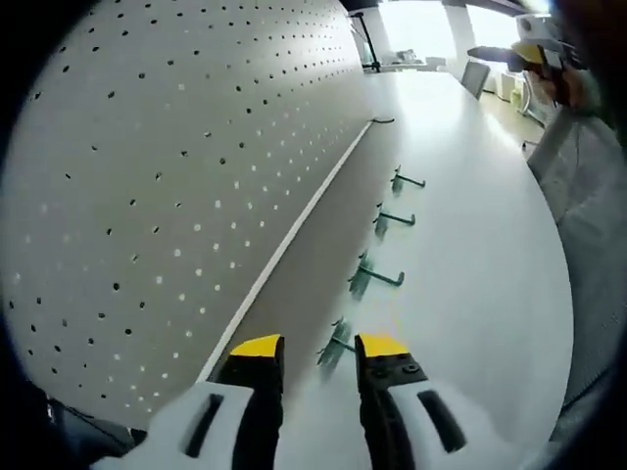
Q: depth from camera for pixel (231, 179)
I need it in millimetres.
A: 163 mm.
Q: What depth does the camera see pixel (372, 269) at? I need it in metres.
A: 0.191 m.
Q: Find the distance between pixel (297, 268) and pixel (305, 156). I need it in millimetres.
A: 140 mm.
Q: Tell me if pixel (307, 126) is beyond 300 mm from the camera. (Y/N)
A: N.
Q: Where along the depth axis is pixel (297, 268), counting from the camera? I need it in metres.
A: 0.219 m.
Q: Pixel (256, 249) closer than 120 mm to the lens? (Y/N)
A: N.
